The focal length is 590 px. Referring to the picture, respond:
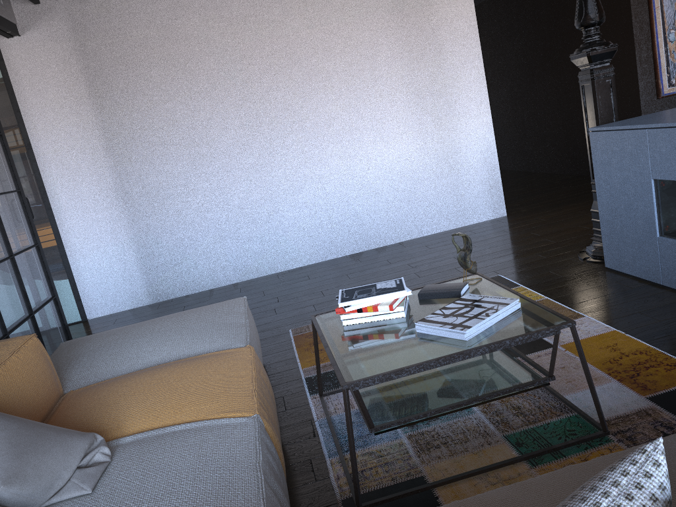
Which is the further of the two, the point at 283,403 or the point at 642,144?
the point at 642,144

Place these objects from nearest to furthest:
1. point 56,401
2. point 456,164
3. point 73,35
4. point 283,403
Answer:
point 56,401, point 283,403, point 73,35, point 456,164

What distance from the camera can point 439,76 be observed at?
5257mm

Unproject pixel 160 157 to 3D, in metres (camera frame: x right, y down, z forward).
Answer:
(-1.51, -0.85, 4.98)

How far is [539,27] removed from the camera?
277 inches

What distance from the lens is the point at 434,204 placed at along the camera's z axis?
17.9 feet

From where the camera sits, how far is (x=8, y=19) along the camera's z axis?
4447 mm

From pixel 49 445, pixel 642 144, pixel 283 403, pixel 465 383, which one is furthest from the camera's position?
pixel 642 144

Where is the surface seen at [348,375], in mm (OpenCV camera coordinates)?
(31, 364, 1796)

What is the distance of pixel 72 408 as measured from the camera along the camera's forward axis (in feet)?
6.81

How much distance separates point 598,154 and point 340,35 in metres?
2.64

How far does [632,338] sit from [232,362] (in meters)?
1.69

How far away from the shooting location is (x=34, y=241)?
13.0ft

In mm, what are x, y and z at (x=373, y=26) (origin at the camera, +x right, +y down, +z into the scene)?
(307, -2007, 5082)

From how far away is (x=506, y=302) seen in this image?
6.66 ft

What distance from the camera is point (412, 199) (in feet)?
17.8

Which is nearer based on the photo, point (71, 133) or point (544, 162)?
point (71, 133)

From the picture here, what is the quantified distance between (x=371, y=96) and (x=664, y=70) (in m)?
2.84

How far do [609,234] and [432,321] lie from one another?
187cm

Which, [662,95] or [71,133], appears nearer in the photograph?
[71,133]

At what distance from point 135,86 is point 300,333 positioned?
2723 mm

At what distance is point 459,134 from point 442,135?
0.16 metres

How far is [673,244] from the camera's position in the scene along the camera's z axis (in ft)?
9.39
